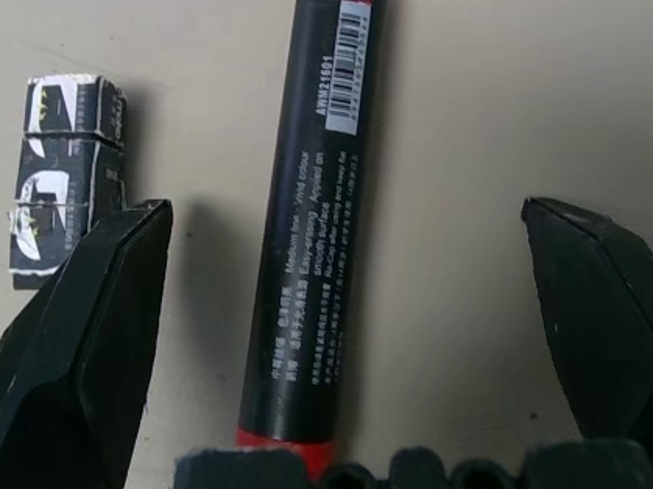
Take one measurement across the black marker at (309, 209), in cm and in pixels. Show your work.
Actual size: about 1.7 cm
Opposite edges: (268, 204), (358, 215)
Size in the image = sqrt((358 - 268)^2 + (215 - 204)^2) = 91 px
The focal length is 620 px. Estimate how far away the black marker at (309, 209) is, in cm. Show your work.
Depth = focal length * actual size / size in the image = 620 * 1.7 / 91 = 11.6 cm
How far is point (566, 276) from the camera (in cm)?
10.2
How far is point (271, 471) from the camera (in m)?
0.060
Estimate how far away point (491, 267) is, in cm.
11.9
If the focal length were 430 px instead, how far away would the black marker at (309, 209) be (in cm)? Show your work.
Depth = focal length * actual size / size in the image = 430 * 1.7 / 91 = 8.0 cm
